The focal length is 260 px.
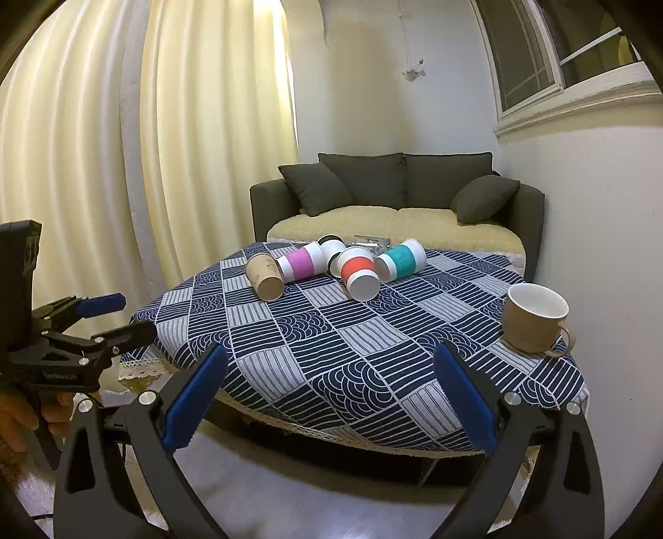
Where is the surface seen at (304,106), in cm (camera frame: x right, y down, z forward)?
(-17.3, -122.9, 156.0)

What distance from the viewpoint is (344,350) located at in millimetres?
321

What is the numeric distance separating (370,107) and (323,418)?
1.724 metres

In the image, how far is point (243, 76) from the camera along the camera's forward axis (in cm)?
113.2

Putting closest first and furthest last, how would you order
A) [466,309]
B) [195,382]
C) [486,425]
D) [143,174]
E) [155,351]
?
[486,425]
[195,382]
[466,309]
[155,351]
[143,174]

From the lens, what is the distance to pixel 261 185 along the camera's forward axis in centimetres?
114.2

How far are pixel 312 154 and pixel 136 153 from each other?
1.275 metres

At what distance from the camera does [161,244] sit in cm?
88.5

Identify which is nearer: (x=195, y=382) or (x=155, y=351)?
(x=195, y=382)

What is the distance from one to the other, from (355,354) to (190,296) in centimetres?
38.9

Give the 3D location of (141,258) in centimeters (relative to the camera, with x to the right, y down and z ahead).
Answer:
(-68.9, -6.2, 75.3)

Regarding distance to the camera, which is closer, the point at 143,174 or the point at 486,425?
the point at 486,425

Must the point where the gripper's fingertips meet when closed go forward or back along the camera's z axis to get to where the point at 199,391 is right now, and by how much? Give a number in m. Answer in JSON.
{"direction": "back", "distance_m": 0.046}

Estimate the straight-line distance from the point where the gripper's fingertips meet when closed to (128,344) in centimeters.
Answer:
13.8

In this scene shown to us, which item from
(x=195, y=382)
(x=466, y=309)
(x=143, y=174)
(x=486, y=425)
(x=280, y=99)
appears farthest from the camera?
(x=280, y=99)

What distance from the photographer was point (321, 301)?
0.452 meters

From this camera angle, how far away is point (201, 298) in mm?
485

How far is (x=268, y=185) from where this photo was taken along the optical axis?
3.834ft

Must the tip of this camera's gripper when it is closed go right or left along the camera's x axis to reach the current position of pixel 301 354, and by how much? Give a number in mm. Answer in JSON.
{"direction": "left", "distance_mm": 36}

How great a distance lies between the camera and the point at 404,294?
448 millimetres

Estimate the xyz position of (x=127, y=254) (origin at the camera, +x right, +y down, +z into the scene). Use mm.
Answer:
(-740, -75, 718)

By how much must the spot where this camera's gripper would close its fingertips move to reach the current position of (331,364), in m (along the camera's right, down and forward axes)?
(0.002, 0.072, 0.168)

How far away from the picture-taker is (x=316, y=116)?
1562 millimetres

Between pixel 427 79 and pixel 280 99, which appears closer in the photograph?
pixel 427 79

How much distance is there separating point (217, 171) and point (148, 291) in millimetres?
699

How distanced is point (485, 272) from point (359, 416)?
1.429ft

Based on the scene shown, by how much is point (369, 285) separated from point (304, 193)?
0.954m
